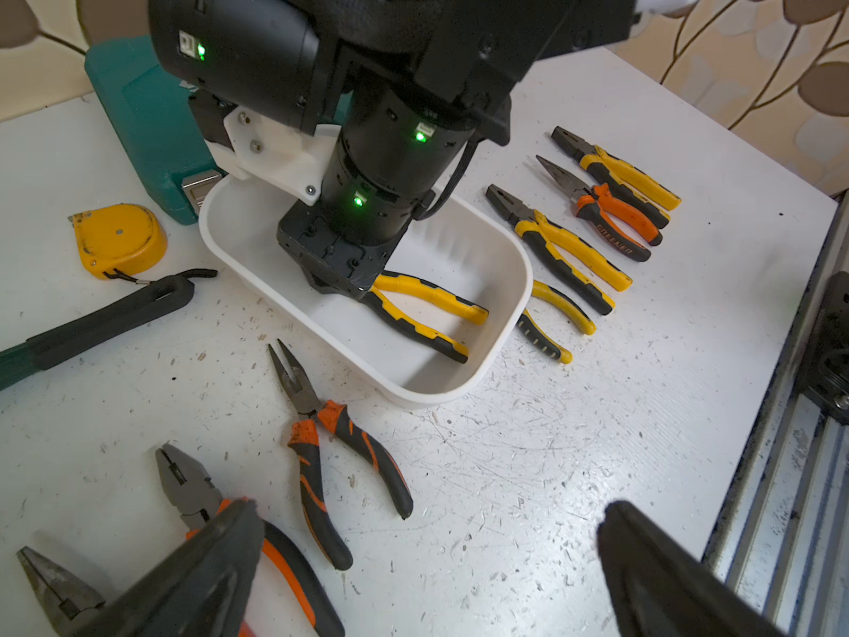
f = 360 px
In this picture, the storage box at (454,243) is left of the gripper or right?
Right
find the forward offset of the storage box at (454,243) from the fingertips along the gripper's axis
26.8 cm
